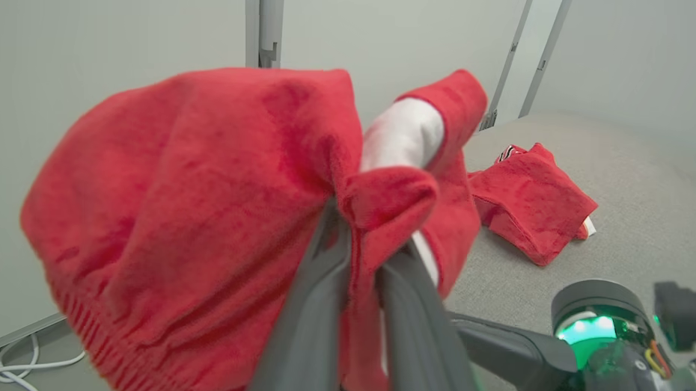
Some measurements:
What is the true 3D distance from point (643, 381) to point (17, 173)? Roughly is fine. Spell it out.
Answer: Six hundred seventy-six millimetres
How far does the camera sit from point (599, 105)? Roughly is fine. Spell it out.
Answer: One thousand one hundred ninety-six millimetres
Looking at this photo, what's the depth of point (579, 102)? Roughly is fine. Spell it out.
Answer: One thousand two hundred fifty-three millimetres
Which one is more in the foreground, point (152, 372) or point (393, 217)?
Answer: Point (393, 217)
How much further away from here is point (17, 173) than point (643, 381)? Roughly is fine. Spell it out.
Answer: Four hundred five millimetres
